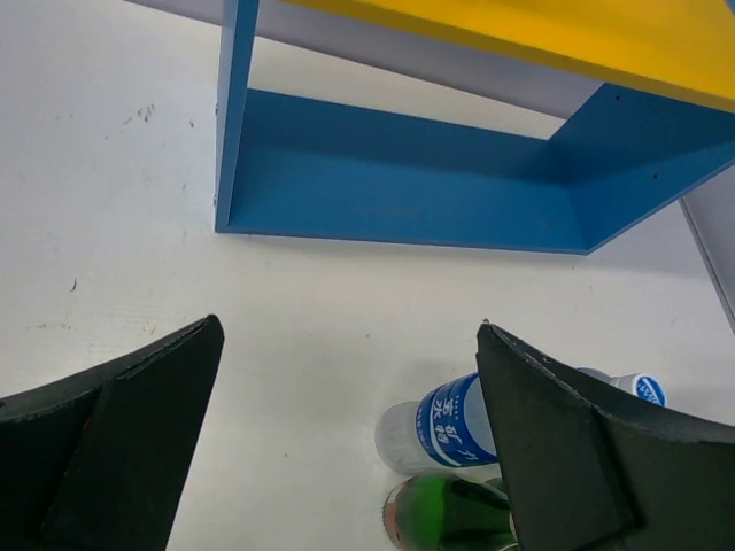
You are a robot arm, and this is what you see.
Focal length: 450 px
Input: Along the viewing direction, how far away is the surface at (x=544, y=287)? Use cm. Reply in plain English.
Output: The range from the camera to the surface at (x=544, y=287) is 58.5 centimeters.
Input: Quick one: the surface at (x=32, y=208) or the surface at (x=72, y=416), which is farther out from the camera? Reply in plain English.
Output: Of the surface at (x=72, y=416) and the surface at (x=32, y=208), the one sitting further away is the surface at (x=32, y=208).
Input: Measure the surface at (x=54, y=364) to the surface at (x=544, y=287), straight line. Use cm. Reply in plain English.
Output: The surface at (x=544, y=287) lies at a distance from the surface at (x=54, y=364) of about 54.0 centimeters.
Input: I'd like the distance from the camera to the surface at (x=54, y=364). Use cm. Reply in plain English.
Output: The z-distance from the camera to the surface at (x=54, y=364) is 36.5 centimeters.
